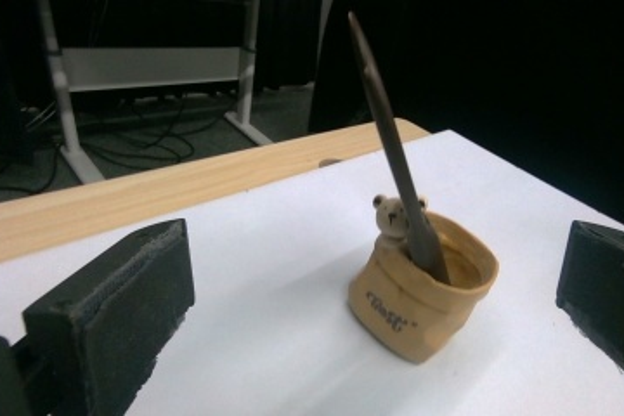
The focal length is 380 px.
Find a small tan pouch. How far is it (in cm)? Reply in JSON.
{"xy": [413, 309], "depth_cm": 23.1}
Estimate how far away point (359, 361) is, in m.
0.250
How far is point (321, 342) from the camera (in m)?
0.256
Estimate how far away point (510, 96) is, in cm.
123.8
